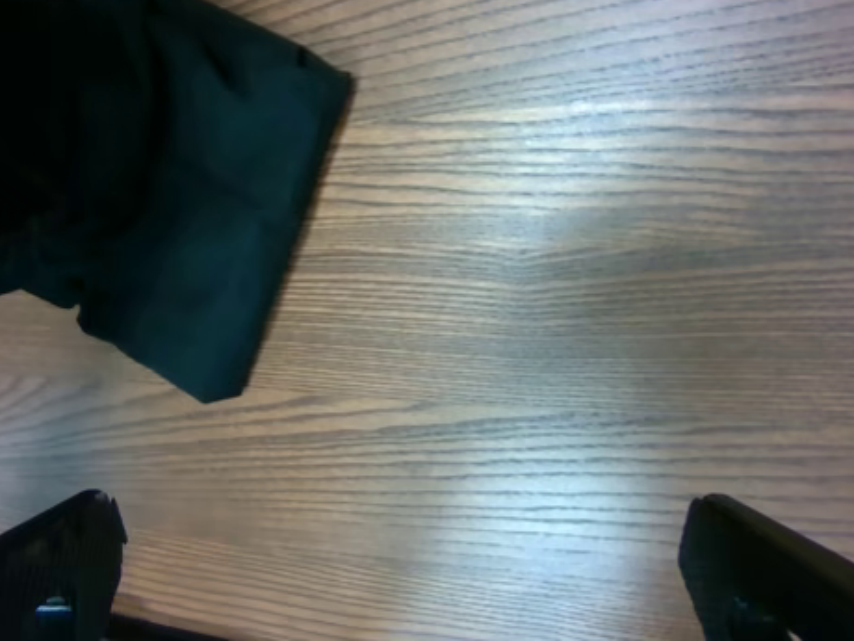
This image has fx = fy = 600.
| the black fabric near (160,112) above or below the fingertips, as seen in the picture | above |
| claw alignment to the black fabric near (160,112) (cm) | left 14.7; up 2.6 |
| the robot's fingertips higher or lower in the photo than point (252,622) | higher |
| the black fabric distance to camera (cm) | 36.1 |
